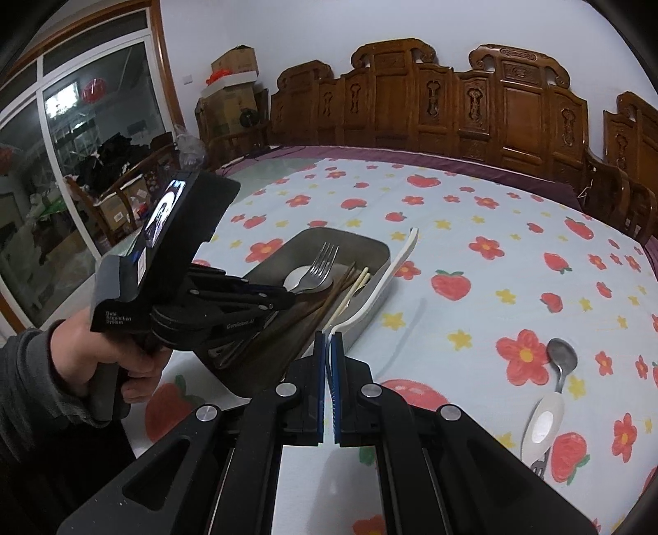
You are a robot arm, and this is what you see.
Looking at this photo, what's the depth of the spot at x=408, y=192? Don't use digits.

four hundred eighty-eight millimetres

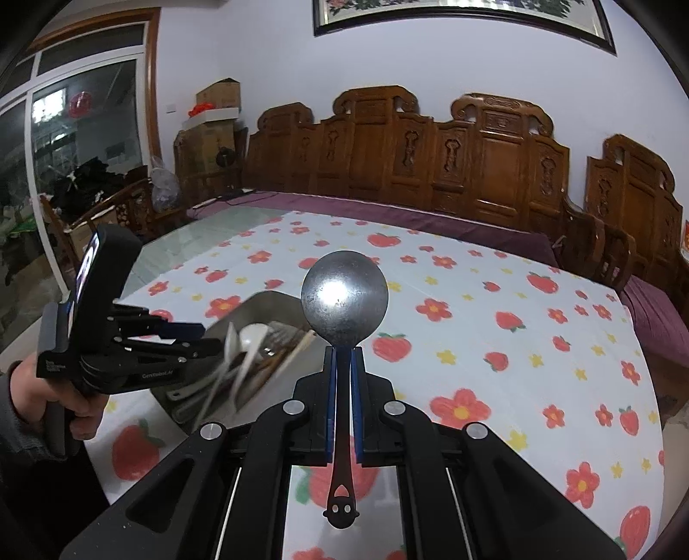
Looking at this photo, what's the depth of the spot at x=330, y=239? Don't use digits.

six hundred thirty-three millimetres

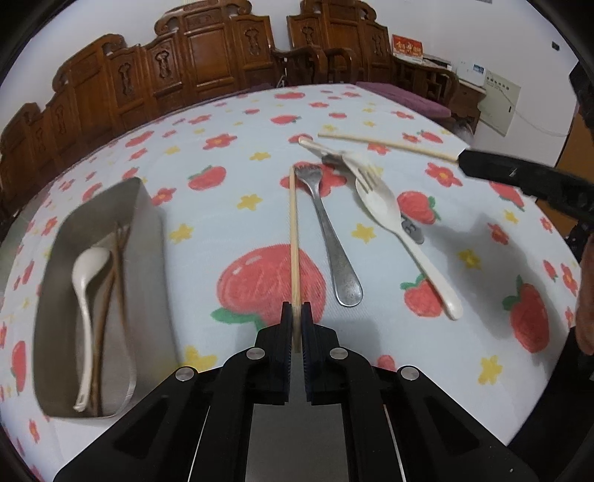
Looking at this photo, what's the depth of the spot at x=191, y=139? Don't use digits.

three hundred thirty-six millimetres

